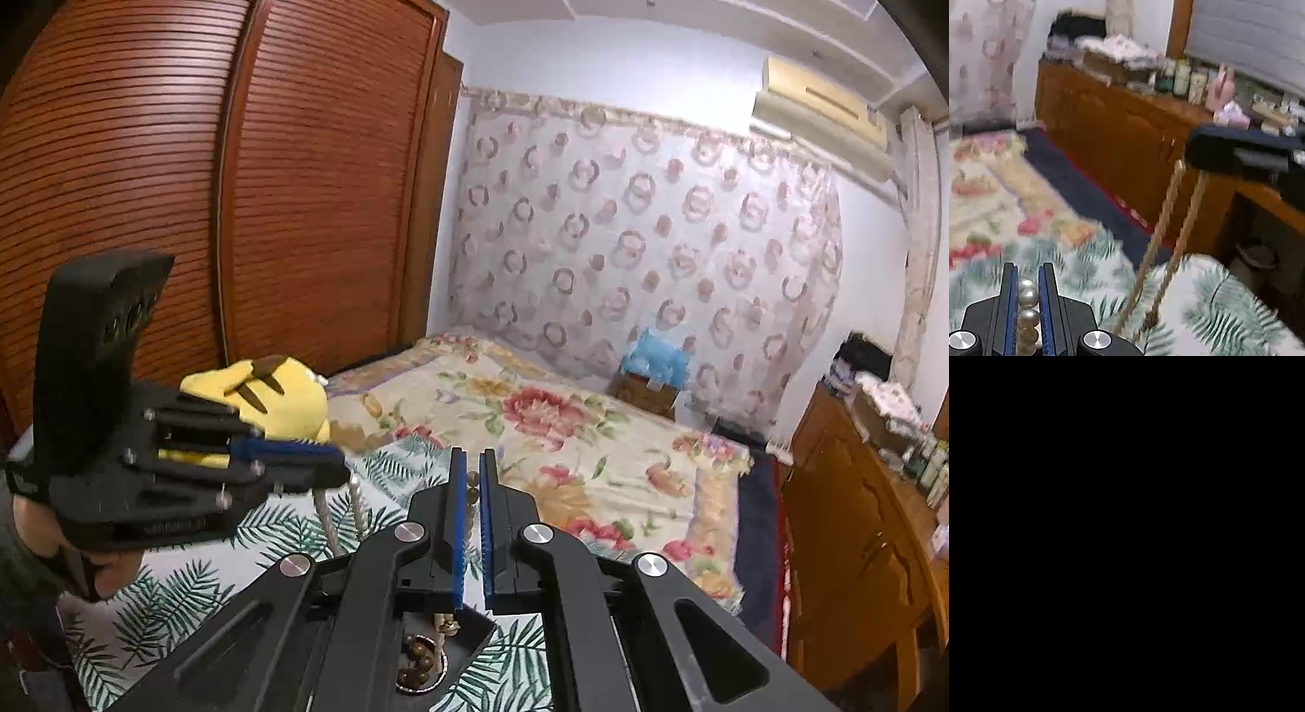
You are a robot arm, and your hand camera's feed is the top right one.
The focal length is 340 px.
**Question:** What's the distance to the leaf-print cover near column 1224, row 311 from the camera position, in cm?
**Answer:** Approx. 43.1cm

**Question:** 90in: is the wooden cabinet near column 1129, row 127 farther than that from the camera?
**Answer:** No

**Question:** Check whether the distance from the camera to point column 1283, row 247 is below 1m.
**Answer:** No

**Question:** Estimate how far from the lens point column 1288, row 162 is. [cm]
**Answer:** Approx. 13.0cm

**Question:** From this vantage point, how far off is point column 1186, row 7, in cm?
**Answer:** Approx. 184.9cm

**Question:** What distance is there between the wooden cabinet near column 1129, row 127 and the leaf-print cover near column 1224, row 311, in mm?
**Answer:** Approx. 1369mm

